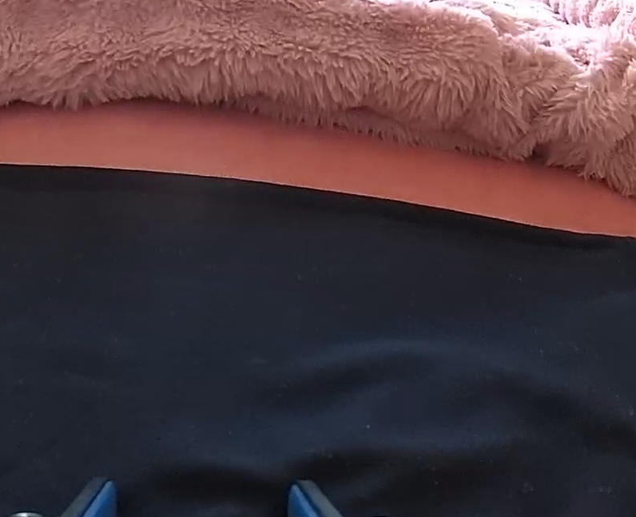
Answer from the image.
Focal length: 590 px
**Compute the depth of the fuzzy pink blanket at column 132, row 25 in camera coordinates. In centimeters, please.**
Approximately 32.5cm.

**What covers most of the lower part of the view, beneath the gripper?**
A dark, nearly black cloth with some soft wrinkles covers most of it.

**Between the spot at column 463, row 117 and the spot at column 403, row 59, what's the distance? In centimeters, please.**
Looks like 5.5cm.

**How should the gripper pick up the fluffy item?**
Pinch a raised fold of it between the fingers and lift slowly, since it is soft and will bend and droop.

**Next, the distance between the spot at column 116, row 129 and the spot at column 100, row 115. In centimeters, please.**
About 1.6cm, straight-line.

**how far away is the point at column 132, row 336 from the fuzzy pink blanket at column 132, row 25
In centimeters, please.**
They're about 22.7cm apart.

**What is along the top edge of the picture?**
It is a fluffy, pinkish piece of fabric that looks like a fuzzy blanket.

